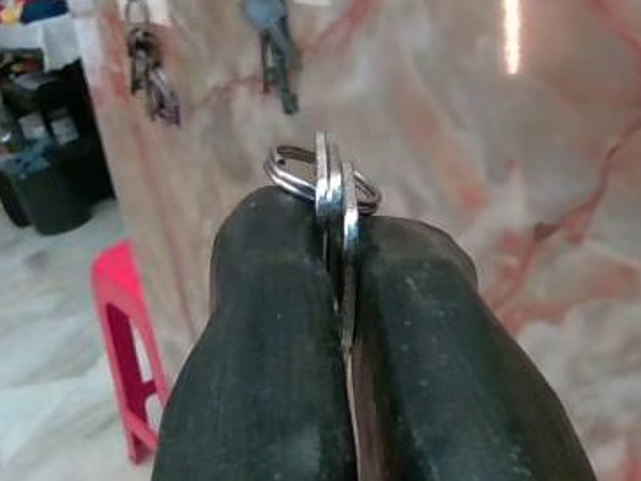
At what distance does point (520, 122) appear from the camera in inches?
12.17

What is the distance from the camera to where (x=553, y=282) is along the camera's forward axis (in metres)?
0.327

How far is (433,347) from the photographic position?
0.066m

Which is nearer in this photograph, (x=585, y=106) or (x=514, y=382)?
(x=514, y=382)

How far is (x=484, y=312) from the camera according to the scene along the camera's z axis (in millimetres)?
73

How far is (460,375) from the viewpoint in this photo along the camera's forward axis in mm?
63

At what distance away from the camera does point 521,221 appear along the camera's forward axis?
0.329 metres

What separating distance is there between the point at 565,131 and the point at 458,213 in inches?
3.24

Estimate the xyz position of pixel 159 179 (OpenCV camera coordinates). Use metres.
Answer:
(-0.157, -0.060, 0.692)

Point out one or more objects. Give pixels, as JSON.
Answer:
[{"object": "silver key ring", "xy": [322, 179]}]

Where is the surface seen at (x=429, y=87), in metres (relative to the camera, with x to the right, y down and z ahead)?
(0.053, -0.074, 0.346)

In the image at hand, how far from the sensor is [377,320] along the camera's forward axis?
0.239 feet

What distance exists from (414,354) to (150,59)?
580 mm

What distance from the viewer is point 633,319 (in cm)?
30.0

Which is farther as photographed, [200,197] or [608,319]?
[200,197]

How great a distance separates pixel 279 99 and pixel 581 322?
232mm

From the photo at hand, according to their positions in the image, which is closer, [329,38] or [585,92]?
[585,92]

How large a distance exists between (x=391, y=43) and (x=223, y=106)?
20.0 centimetres
